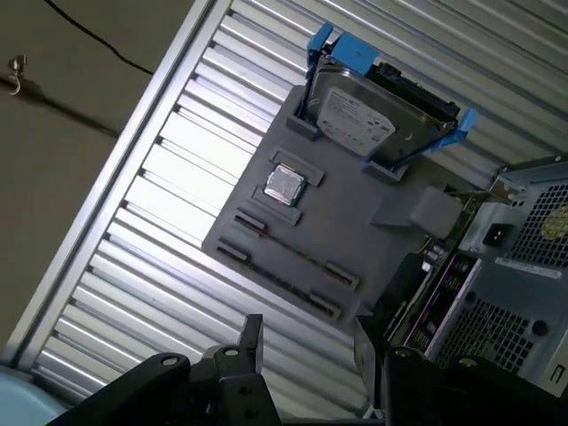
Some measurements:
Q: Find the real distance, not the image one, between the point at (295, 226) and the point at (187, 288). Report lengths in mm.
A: 134
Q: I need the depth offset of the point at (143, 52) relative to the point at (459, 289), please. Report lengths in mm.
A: 759
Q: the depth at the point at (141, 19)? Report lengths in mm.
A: 1098
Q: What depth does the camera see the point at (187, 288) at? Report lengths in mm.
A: 377
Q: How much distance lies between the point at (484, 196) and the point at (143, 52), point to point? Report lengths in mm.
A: 1131
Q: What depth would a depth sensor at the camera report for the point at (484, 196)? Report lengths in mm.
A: 271
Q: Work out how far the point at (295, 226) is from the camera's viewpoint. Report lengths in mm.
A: 371
